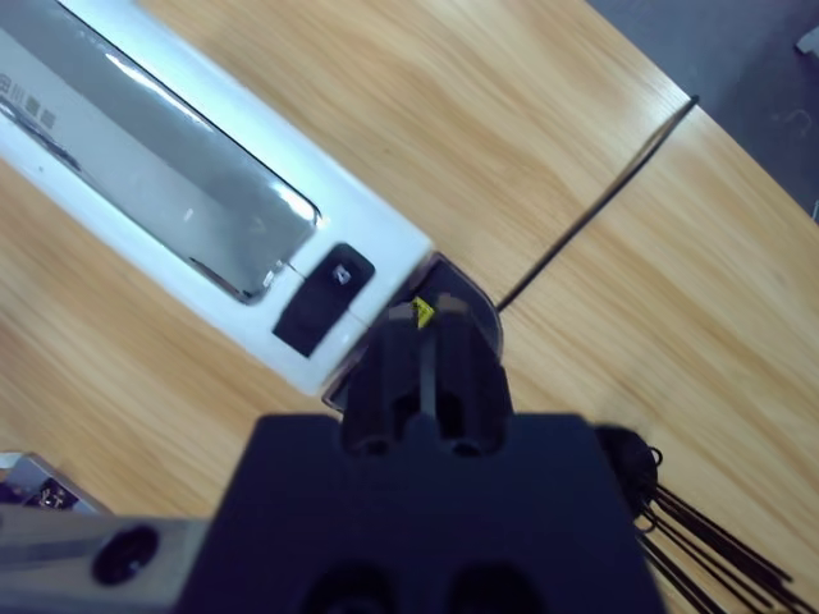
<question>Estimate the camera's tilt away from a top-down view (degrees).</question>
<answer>2 degrees.</answer>
